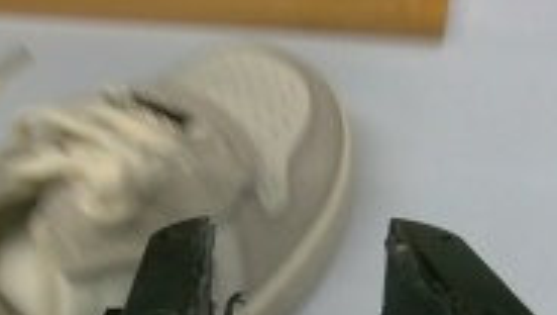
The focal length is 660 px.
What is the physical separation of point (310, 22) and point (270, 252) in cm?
11.1

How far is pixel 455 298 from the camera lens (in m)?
0.078

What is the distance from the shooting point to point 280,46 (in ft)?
0.822

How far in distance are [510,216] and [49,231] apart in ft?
0.407

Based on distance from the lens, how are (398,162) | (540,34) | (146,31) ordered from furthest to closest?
(146,31) > (540,34) > (398,162)

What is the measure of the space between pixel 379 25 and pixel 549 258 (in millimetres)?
107

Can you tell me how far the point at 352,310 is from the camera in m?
0.171

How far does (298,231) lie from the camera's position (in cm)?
17.7

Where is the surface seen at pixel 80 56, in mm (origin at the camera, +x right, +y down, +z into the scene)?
(-78, -39, 261)

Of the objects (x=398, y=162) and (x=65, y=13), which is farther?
(x=65, y=13)

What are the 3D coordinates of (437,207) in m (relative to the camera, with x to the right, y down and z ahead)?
(0.045, 0.015, 0.192)

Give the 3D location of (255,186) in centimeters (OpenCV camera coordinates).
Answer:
(-0.6, 0.8, 17.4)

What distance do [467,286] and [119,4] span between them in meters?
0.222

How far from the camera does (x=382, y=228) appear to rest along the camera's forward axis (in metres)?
0.188

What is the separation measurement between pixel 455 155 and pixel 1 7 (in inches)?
7.97

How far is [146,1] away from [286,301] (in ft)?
0.488

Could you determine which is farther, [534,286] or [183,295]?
[534,286]

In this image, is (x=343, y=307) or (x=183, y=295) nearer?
(x=183, y=295)

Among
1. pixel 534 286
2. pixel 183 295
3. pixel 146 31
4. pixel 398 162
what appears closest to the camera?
pixel 183 295

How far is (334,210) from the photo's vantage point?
0.184m

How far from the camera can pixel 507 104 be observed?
218 millimetres

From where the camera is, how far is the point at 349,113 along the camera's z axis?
223mm

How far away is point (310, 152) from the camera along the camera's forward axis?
18.8 cm
